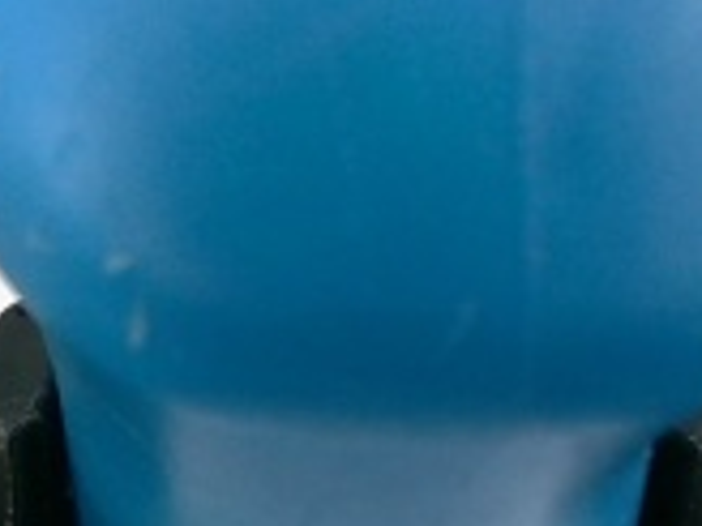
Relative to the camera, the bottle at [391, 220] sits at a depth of 4 centimetres.
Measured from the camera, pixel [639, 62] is 4 centimetres away.
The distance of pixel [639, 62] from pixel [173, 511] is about 4 centimetres.
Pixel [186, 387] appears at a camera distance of 5 centimetres.
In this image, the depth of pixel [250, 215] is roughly 4 centimetres.
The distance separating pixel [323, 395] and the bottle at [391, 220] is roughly 1 centimetre.
